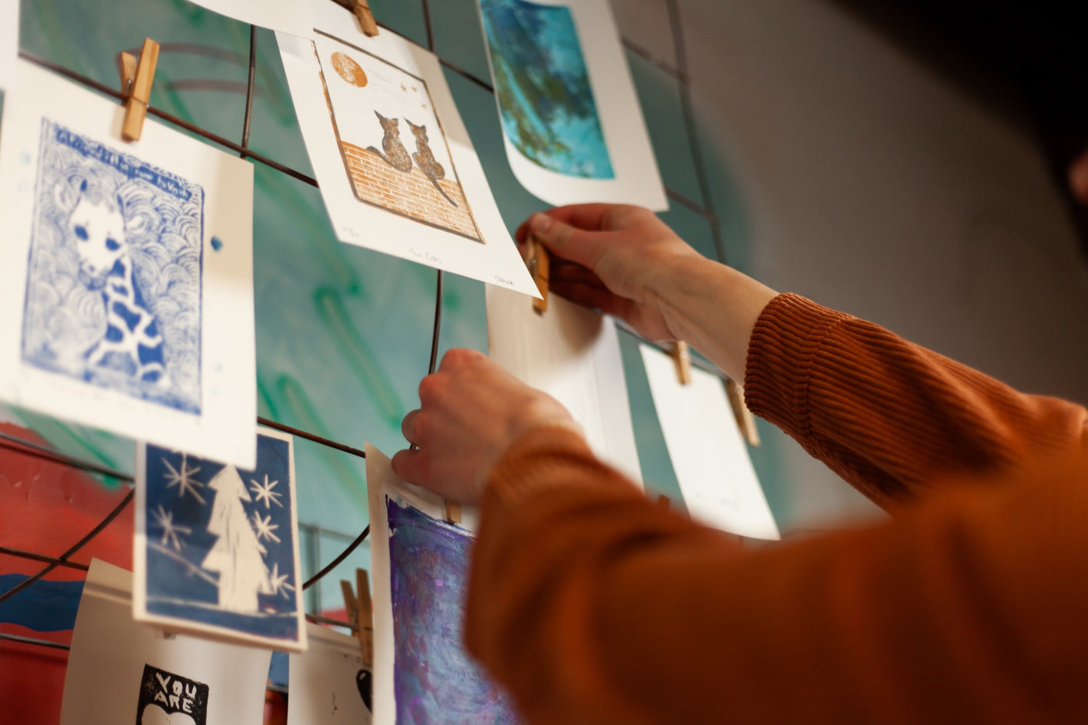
From the look of it, the wooden clothespin @ [137, 87] is 878 millimetres from the camera.
Looking through the camera, the printed artwork @ [116, 272] is about 822 millimetres away.
Given the spot at [858, 622] and the spot at [209, 396], the farther one from the lens is the spot at [209, 396].
